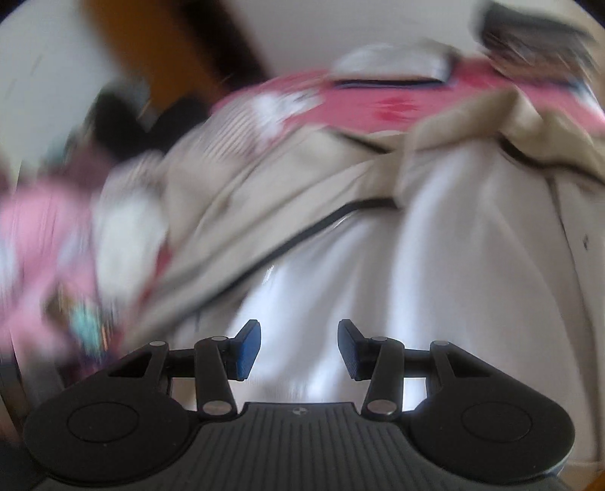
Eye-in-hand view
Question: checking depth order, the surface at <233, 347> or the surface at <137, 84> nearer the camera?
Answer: Of the surface at <137, 84> and the surface at <233, 347>, the one nearer the lens is the surface at <233, 347>.

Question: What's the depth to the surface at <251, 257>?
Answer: The surface at <251, 257> has a depth from the camera of 32.3 cm.

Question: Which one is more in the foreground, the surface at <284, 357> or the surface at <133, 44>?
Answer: Between the surface at <133, 44> and the surface at <284, 357>, the nearer to the camera turns out to be the surface at <284, 357>.

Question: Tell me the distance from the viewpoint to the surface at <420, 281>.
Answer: The image puts the surface at <420, 281> at a depth of 24.0 cm.

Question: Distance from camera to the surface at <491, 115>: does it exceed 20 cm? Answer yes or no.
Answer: yes

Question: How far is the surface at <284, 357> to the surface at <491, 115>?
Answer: Measured point to point, the surface at <284, 357> and the surface at <491, 115> are 37.7 cm apart.

